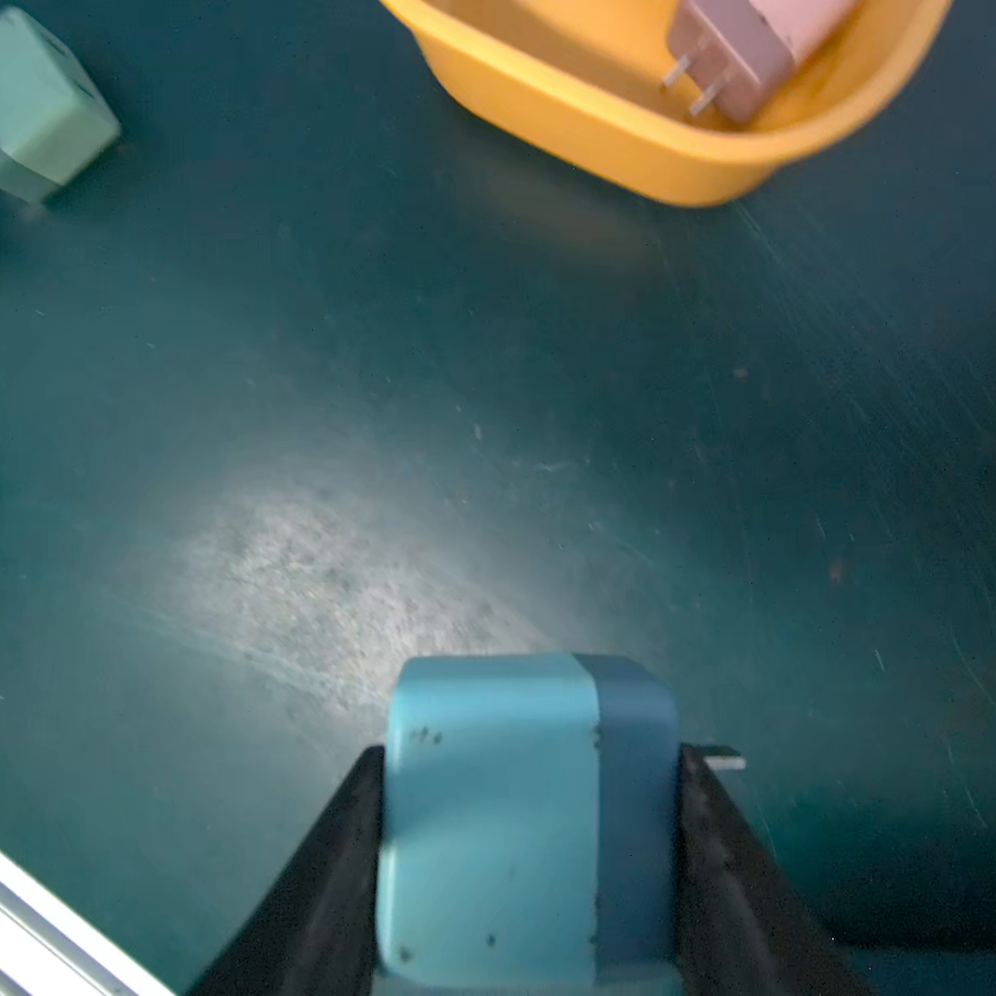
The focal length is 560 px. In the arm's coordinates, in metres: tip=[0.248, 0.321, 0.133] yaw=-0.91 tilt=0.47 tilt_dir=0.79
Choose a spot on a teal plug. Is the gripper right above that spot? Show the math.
Teal plug: at (490, 819)
Going straight down, the gripper lands at: (537, 798)
Error right in the image ≈ -0.007 m
Error up in the image ≈ 0.003 m
Image right, in the arm's axes = (cos(yaw), sin(yaw)) = (cos(-0.91), sin(-0.91)) = (0.614, -0.790)
Image up, in the arm's axes = (-sin(yaw), cos(yaw)) = (0.790, 0.614)
Move = error right · image right + error up · image up = -0.007 · (0.614, -0.790) + 0.003 · (0.790, 0.614) = (-0.002, 0.007) m
Target = tip + move = (0.248, 0.321) + (-0.002, 0.007) = (0.246, 0.328) m
Length of the move = √((-0.002)² + 0.007²) = 0.007 m
Lined up (within 0.02 m)? 0.007 < 0.02, so yes
